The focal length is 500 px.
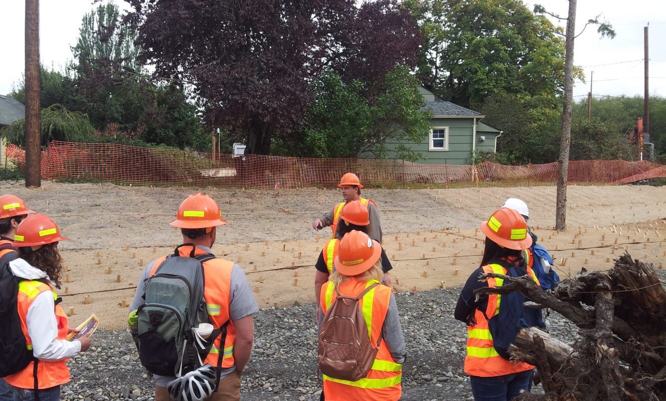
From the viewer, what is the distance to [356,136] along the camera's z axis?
2020 cm

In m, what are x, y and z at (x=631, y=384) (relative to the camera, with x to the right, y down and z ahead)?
(1.37, 0.84, 2.28)

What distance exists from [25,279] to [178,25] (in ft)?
50.7

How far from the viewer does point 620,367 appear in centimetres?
241

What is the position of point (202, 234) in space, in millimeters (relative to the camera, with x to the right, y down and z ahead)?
(-712, 184, 2705)

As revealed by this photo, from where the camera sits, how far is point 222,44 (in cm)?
1734

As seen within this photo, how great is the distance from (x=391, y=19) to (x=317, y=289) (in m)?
18.9

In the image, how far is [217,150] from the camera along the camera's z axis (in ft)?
161

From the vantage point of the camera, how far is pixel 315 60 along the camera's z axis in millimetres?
18406

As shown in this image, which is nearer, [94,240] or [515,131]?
[94,240]

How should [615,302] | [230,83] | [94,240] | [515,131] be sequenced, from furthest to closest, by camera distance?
[515,131], [230,83], [94,240], [615,302]

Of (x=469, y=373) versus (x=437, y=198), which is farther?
(x=437, y=198)

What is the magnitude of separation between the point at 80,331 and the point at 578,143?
32751mm

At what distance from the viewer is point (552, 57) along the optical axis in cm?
3894

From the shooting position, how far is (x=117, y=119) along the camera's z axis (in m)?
30.0

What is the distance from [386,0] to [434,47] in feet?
76.5

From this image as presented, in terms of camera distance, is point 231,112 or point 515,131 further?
point 515,131

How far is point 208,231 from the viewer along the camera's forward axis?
8.95ft

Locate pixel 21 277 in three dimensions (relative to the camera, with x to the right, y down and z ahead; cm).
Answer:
(-167, 41, 267)

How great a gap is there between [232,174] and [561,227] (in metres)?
11.3

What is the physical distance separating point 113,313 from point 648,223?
16596 millimetres

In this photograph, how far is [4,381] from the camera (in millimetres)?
2867

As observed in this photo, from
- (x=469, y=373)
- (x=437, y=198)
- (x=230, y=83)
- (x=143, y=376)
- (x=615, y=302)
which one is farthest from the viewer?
(x=437, y=198)
